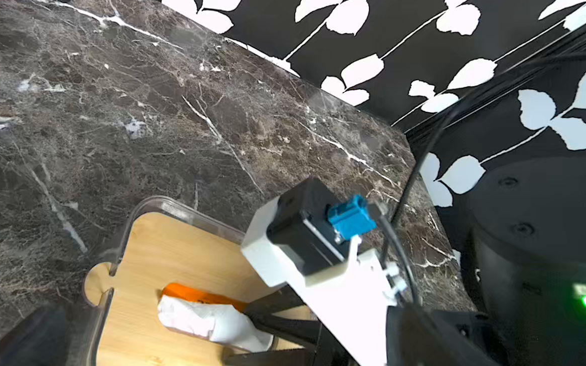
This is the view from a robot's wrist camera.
depth of pixel [307, 38]: 26 inches
pixel [567, 127] vs pixel [5, 53] nearer: pixel [5, 53]
est. distance pixel [307, 38] to pixel [107, 208]: 19 inches
d(pixel [169, 166], pixel [513, 348]): 13 inches
greater camera distance (pixel [169, 166], pixel [107, 208]): pixel [169, 166]
